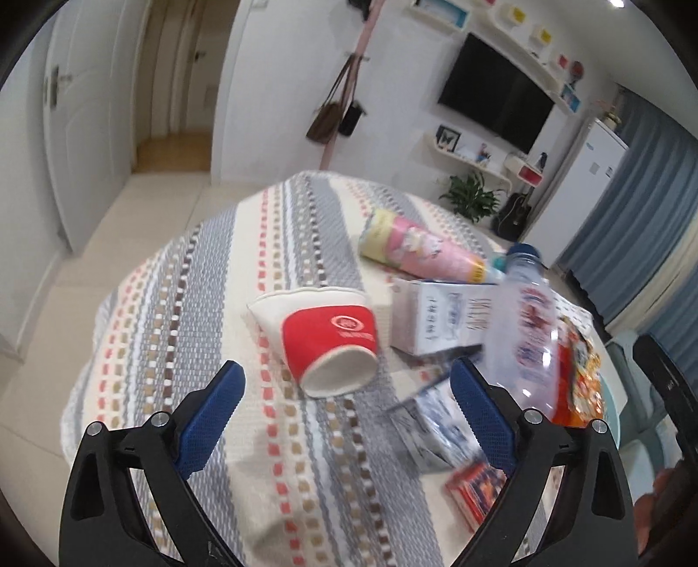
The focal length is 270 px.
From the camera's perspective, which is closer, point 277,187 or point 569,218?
point 277,187

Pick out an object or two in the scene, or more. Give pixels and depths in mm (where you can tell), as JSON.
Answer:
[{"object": "clear plastic bottle", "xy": [524, 332]}, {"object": "pink tube", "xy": [419, 253], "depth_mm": 250}, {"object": "white carton", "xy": [436, 314], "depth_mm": 190}, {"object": "striped cloth", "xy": [210, 305], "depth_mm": 195}]

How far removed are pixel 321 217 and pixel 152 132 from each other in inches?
124.13

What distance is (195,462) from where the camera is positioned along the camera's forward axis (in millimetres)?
61

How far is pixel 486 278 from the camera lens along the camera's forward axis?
0.842ft

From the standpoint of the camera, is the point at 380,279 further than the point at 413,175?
No

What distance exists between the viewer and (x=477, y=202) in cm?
178.1

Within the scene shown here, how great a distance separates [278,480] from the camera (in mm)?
129

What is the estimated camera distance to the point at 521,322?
0.153 metres

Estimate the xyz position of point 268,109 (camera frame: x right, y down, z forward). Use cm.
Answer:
(-47.8, -105.3, 126.7)

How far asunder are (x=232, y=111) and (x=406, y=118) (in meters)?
1.101

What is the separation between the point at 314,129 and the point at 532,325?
135.7 cm

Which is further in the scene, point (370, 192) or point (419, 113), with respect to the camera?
point (419, 113)

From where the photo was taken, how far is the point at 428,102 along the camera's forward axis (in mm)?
1400

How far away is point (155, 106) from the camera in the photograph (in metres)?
1.767

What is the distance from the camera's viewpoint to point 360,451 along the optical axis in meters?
0.155

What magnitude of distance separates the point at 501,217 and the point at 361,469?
2.709 metres

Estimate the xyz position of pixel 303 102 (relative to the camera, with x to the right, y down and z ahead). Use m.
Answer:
(-0.270, -1.090, 1.279)
